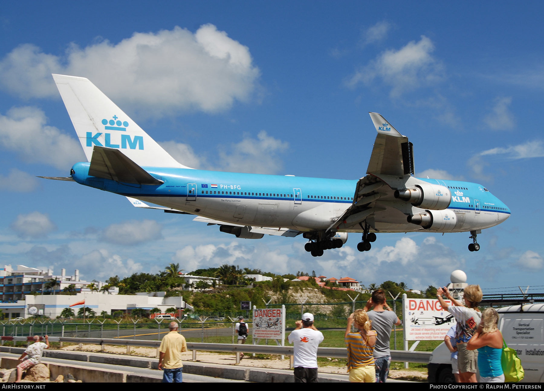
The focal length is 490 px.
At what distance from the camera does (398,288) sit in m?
45.1

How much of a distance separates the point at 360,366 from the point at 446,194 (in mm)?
15239

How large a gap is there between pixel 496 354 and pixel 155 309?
63966mm

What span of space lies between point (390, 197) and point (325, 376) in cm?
1282

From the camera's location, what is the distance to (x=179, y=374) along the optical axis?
25.9 ft

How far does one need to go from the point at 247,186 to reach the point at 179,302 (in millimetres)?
52243

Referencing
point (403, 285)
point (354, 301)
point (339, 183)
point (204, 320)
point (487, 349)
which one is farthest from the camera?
point (403, 285)

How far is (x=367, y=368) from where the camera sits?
6.00 meters

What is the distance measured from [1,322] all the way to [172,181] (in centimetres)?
2695

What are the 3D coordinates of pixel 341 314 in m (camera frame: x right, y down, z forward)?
(2.16, 3.71, 15.27)

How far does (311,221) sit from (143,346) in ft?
32.4

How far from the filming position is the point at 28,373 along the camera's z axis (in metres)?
9.99

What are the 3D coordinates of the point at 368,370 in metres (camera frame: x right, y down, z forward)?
(1.17, 2.13, 5.99)

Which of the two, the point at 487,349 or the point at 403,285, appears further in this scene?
the point at 403,285

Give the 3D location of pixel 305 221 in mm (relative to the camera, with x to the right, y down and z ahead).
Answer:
(1552, 1197, 22625)

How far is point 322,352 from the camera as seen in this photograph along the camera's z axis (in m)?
10.8

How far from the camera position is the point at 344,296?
45500mm

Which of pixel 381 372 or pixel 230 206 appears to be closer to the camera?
pixel 381 372

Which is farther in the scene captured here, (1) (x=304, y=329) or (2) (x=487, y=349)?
(1) (x=304, y=329)

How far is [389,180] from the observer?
1952cm

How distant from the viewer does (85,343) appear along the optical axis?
2128 cm

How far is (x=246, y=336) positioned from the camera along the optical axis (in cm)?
1838

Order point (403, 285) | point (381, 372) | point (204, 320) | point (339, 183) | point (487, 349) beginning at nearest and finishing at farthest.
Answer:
point (487, 349) → point (381, 372) → point (204, 320) → point (339, 183) → point (403, 285)
